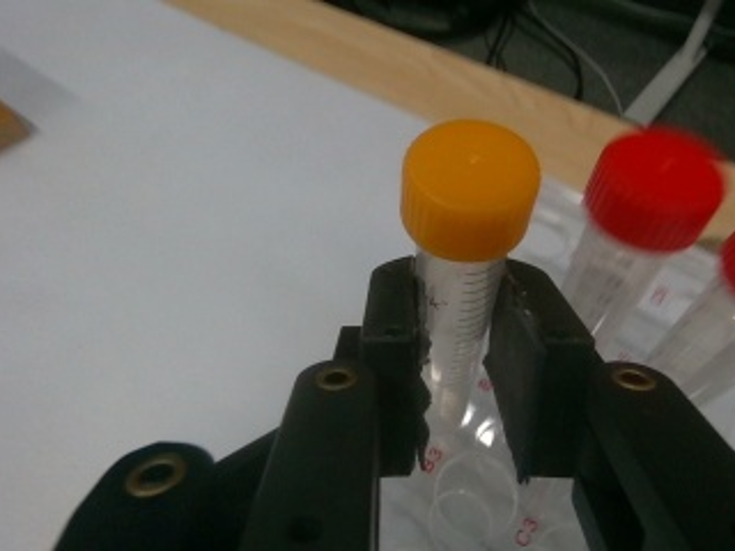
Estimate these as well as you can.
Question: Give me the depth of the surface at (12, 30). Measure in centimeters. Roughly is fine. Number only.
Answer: 37

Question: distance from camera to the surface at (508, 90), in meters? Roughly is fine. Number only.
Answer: 0.33

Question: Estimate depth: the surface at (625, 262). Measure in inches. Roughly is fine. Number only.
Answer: 3

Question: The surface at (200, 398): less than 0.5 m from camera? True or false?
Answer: True.

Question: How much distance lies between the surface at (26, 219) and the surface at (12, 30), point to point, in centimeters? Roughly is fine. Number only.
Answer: 20

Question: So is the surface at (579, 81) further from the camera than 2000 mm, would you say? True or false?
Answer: False.

